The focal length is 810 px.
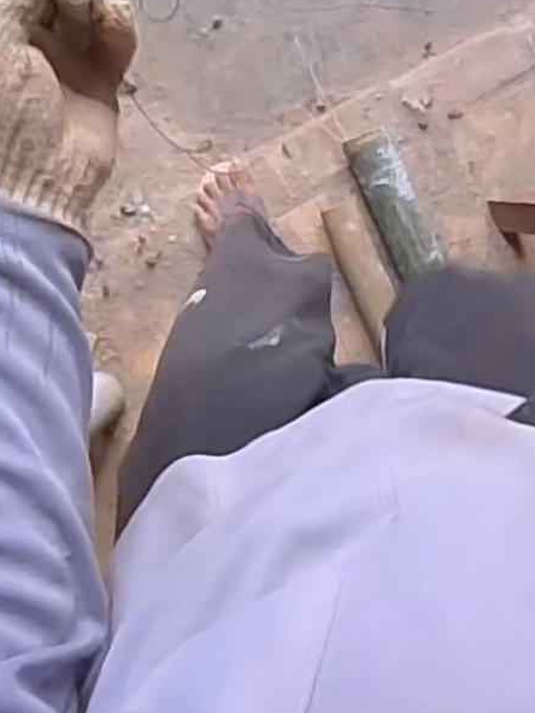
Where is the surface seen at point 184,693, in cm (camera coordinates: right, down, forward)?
(-2.2, 9.2, 23.4)

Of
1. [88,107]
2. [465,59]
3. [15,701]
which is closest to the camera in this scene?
[15,701]

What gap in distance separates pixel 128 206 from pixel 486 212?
0.546 meters

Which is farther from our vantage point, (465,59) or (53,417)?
(465,59)

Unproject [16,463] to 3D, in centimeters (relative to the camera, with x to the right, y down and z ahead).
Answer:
(-10.1, 4.2, 34.5)

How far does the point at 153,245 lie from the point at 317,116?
0.316 m

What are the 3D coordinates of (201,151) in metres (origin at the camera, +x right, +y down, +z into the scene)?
(-0.099, -0.319, 1.243)

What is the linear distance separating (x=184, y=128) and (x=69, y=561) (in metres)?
0.988

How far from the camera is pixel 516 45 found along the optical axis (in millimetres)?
1166

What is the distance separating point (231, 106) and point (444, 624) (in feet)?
3.693

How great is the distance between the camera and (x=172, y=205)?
1230 millimetres

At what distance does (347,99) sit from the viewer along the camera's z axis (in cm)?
120.0

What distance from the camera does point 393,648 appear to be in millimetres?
217

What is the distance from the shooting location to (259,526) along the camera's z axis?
322 mm

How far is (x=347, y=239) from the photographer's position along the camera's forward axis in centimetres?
116.2

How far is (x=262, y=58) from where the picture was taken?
1.237 m

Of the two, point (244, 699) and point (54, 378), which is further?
point (54, 378)

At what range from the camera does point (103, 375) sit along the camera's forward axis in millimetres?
1248

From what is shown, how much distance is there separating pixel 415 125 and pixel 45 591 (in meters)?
1.001

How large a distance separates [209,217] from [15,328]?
0.860m

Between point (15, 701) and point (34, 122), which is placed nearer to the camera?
point (15, 701)

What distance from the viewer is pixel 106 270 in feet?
4.055

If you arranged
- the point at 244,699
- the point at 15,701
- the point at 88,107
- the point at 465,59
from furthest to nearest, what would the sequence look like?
the point at 465,59 → the point at 88,107 → the point at 15,701 → the point at 244,699
